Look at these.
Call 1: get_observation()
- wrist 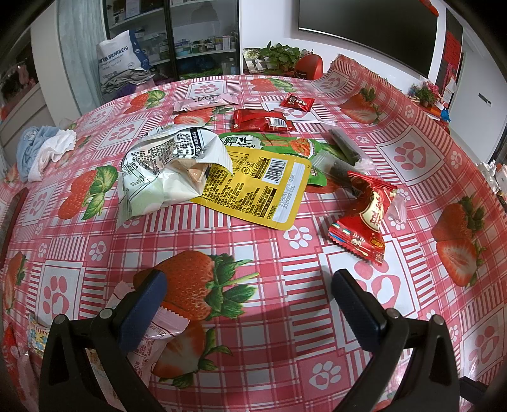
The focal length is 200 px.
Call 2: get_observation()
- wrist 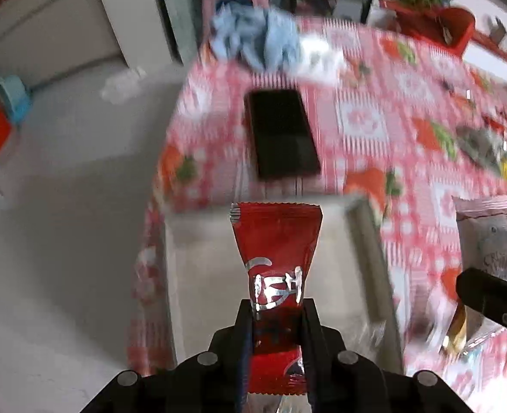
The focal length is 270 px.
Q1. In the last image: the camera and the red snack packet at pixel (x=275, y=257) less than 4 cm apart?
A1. nope

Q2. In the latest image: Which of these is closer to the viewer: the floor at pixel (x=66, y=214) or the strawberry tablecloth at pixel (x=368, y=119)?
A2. the strawberry tablecloth

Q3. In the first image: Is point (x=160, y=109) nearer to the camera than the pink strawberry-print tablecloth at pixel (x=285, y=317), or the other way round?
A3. the pink strawberry-print tablecloth at pixel (x=285, y=317)

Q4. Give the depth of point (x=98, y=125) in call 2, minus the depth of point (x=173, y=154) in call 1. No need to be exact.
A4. 104 cm

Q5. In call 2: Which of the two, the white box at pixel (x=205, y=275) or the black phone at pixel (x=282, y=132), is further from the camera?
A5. the black phone

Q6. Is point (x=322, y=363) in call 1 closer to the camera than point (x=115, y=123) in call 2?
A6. yep

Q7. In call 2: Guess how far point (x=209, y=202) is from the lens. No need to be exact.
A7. 31 cm

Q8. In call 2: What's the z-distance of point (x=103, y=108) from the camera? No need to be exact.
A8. 121 cm

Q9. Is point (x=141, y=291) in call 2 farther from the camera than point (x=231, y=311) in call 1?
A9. yep

